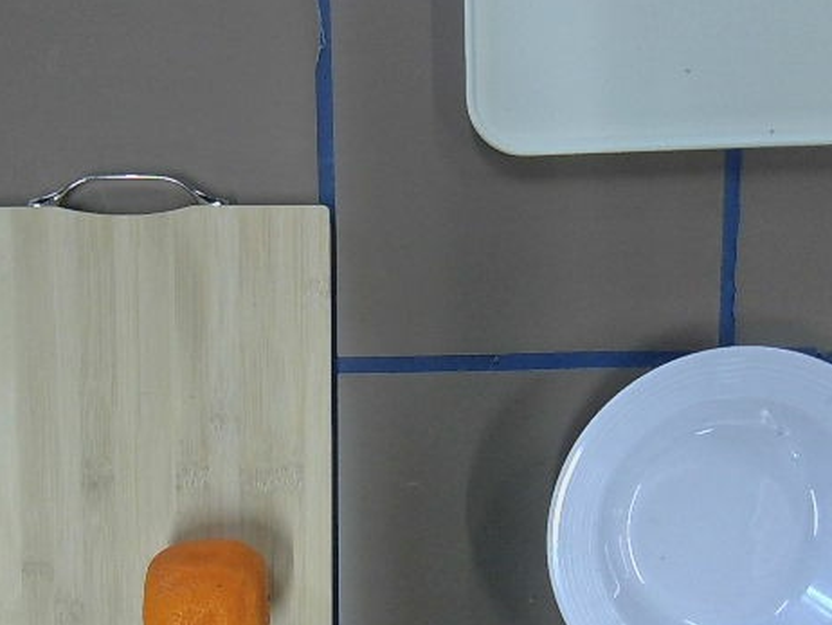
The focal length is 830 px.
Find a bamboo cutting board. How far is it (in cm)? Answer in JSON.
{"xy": [130, 386], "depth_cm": 51.0}
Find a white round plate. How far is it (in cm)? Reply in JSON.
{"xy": [719, 508], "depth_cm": 51.7}
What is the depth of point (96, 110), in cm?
50.1
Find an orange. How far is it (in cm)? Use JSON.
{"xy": [208, 586], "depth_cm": 46.9}
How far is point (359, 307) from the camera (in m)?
0.511
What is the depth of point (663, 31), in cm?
48.8
